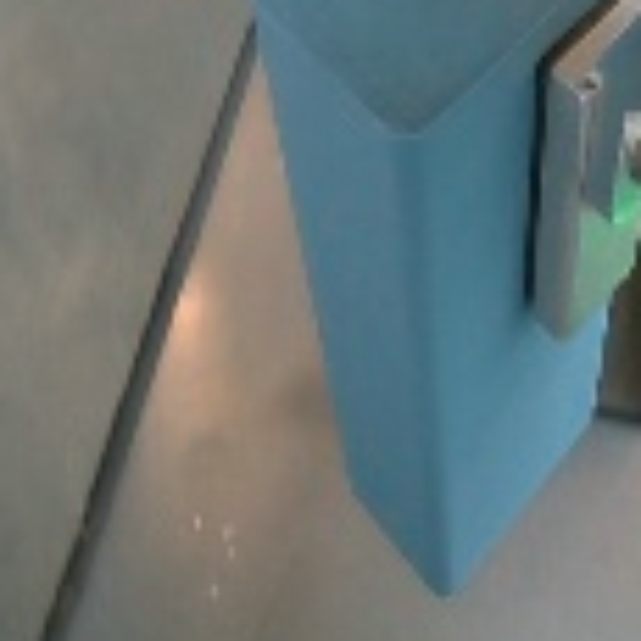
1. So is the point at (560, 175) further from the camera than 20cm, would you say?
No.
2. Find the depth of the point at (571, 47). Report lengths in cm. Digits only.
10.9
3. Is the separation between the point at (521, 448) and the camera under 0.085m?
No.
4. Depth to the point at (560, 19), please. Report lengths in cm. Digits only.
10.9
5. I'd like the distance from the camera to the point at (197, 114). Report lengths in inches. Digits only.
17.6
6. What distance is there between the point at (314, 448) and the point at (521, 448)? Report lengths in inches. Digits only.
8.3
